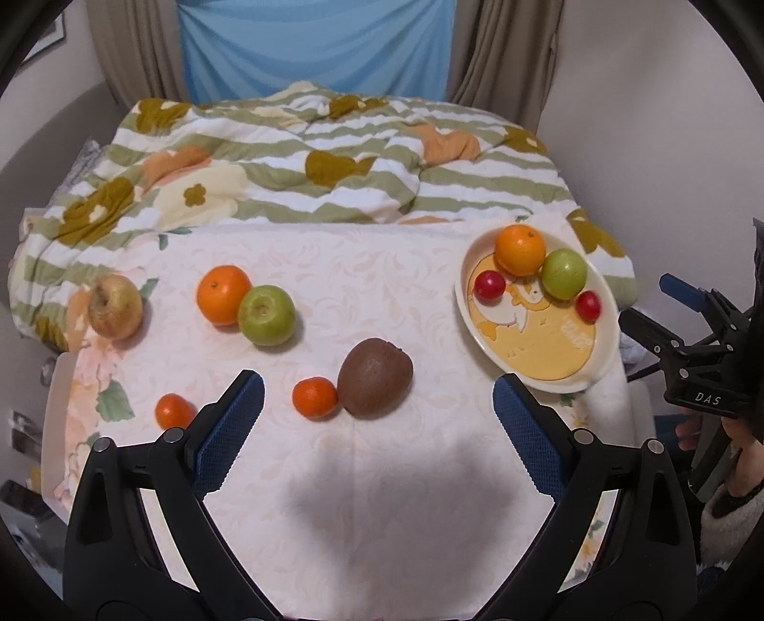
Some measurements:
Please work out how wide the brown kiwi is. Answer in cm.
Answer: ~5 cm
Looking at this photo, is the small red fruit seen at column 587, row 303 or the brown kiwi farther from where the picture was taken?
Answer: The small red fruit
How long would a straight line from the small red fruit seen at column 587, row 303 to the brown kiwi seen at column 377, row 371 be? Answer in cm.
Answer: ~24 cm
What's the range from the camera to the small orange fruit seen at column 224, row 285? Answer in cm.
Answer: ~24 cm
